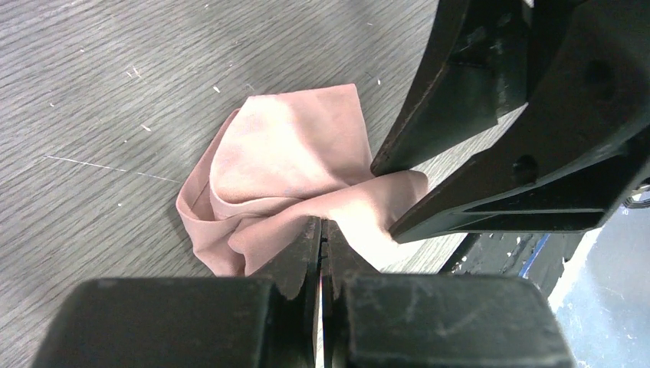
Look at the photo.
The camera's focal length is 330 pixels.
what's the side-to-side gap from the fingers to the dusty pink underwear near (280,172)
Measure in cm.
Just about 1.8 centimetres left.

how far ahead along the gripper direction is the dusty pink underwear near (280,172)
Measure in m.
Looks like 0.024 metres.

